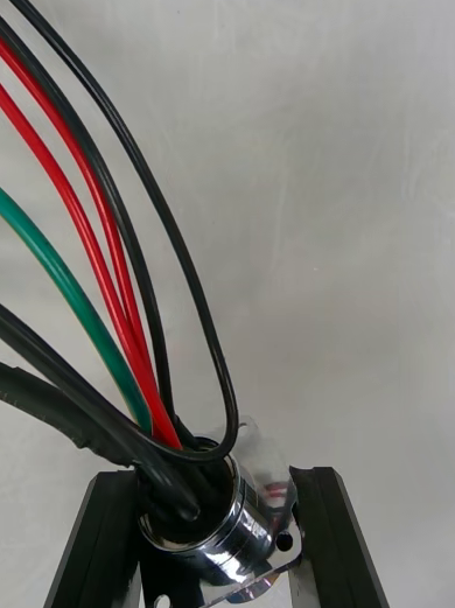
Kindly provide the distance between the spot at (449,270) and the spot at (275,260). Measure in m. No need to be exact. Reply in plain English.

approx 0.06 m

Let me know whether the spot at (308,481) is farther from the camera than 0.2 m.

No.

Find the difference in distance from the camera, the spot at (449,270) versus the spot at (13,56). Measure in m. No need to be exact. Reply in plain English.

The gap is 0.07 m.

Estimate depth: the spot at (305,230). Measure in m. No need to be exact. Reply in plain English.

Maybe 0.13 m.

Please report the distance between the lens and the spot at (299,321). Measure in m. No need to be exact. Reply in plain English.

Depth: 0.14 m.

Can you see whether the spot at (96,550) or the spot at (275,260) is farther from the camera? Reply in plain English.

My answer is the spot at (275,260).

